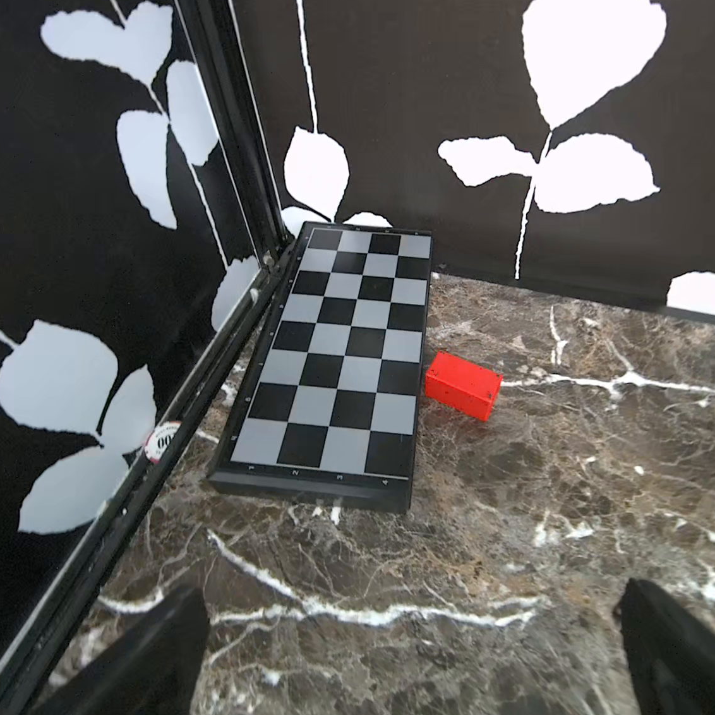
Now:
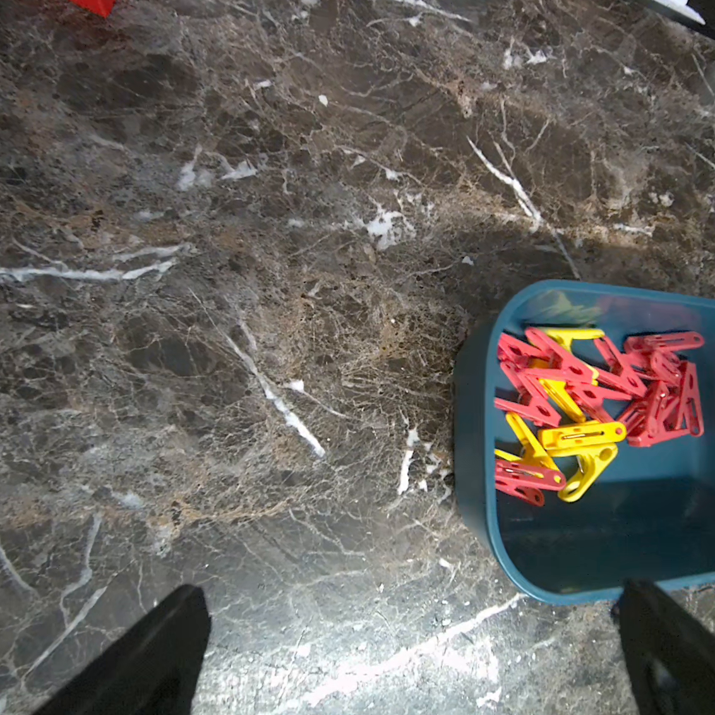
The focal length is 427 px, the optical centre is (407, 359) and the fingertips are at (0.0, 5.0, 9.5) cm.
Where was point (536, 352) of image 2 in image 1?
out of view
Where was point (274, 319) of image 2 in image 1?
[626, 687]
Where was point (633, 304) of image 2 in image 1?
out of view
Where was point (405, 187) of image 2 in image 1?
out of view
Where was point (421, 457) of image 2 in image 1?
out of view
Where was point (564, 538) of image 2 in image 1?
out of view
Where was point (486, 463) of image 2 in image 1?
out of view
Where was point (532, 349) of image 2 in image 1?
out of view
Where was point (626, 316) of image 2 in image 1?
out of view
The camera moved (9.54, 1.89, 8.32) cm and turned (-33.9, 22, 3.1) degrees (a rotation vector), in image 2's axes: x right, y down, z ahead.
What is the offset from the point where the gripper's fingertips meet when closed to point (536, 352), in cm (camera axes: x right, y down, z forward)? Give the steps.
Same point in image 1: out of view, so can't triangulate
Estimated depth ≈ 29.0 cm
Right of the camera = (x - centre x) × depth / focal length = (536 - 407) × 29.0 / 427 = 8.8 cm
Down from the camera = (y - centre y) × depth / focal length = (352 - 359) × 29.0 / 427 = -0.5 cm
From the fingertips = (right, down, depth) - fingertips = (8.8, -0.5, 29.0) - (0.0, 5.0, 9.5) = (8.8, -5.5, 19.5) cm
Is that point where the fingertips would close? no
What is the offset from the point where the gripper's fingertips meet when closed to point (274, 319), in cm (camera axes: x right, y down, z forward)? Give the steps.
Same point in image 1: (626, 687)
Lens distortion: small
Corrected for the turn = (626, 687) rotated by (33.9, -22, -3.1) degrees = (427, 366)
Shift in x = 427 - 274 = 153 px
Pixels from centre = 427 - 407 = 20 px
Depth = (focal length × move right - pixels from centre × move ahead) / shift = (427 × 9.54 - 20 × 8.32) / 153 = (4073.58 - 166.4) / 153 = 3907.18 / 153 = 25.5 cm
Right of the camera ≈ -8.0 cm
Down from the camera ≈ -2.2 cm
From the fingertips = (right, down, depth) - fingertips = (-8.0, -2.2, 25.5) - (0.0, 5.0, 9.5) = (-8.0, -7.2, 16.0) cm
Is that point where the fingertips would close? no
